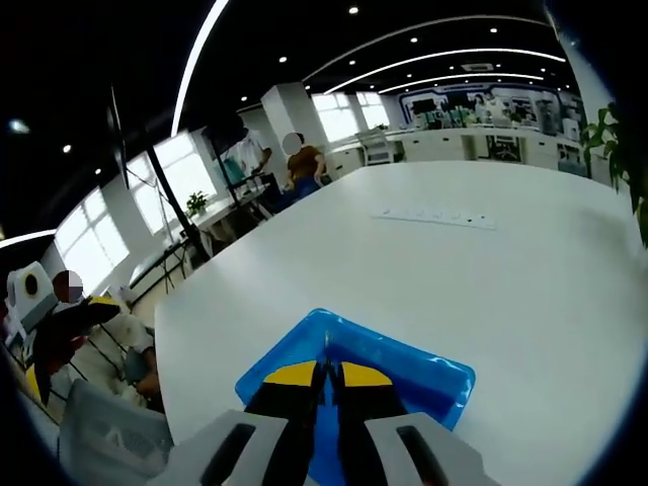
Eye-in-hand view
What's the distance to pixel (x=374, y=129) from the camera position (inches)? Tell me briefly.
Pixel (x=374, y=129) lies at roughly 92.1 in from the camera.
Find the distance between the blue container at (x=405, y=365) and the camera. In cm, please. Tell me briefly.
Measured from the camera, the blue container at (x=405, y=365) is 15.9 cm away.
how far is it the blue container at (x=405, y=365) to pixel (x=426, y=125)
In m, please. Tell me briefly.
Measured in 3D, the distance from the blue container at (x=405, y=365) to pixel (x=426, y=125) is 5.294 m.
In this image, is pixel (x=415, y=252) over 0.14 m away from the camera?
Yes.
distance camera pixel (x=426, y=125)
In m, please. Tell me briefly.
The camera is separated from pixel (x=426, y=125) by 3.794 m.
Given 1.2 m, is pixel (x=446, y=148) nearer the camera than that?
No.
